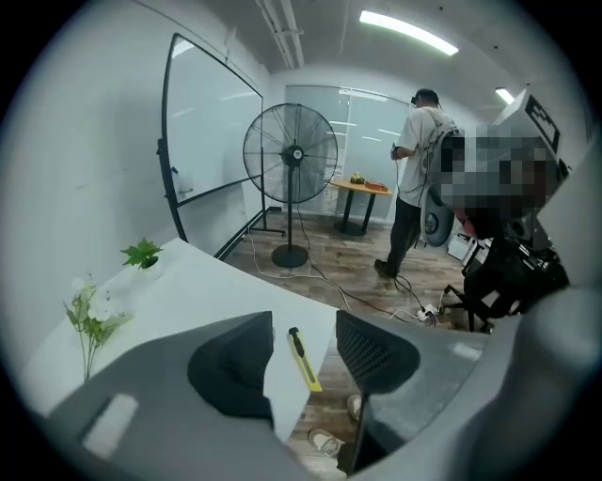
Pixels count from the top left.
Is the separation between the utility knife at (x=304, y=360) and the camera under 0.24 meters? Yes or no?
yes
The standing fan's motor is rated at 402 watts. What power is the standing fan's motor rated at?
The standing fan's motor is rated at 402 watts.
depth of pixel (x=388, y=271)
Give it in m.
1.345 meters
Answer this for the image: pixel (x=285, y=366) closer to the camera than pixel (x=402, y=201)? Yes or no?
yes
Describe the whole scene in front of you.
My gripper is open over a white table with a utility knife, a green plant and some white flowers on it. Beyond the table is a room with a wood-look floor, a whiteboard, a large standing fan and a small round-edged wooden table. A person in a light top and dark trousers stands on the right, and cables run across the floor.
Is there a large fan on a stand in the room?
Yes, there is.
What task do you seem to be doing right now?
I seem to be reaching toward a yellow and black utility knife on the white table, perhaps to pick it up.
